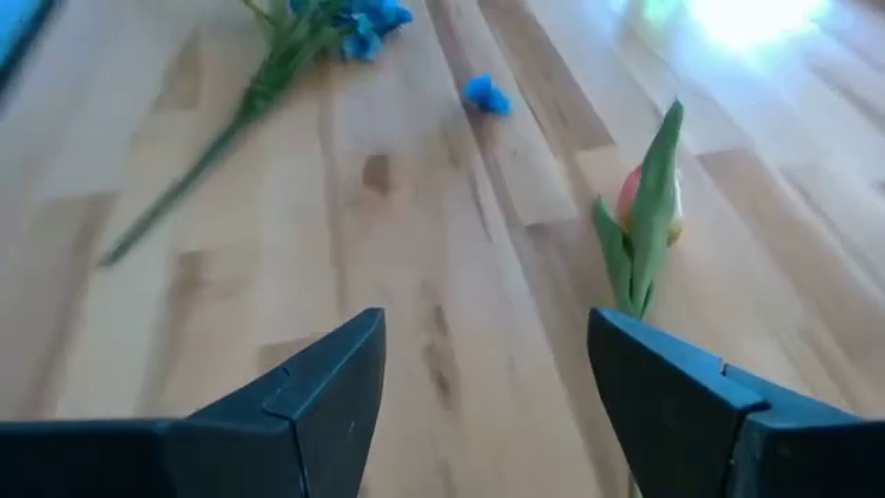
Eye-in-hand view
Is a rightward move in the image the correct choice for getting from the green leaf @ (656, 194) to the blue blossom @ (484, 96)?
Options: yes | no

no

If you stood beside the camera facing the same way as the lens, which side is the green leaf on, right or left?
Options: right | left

right

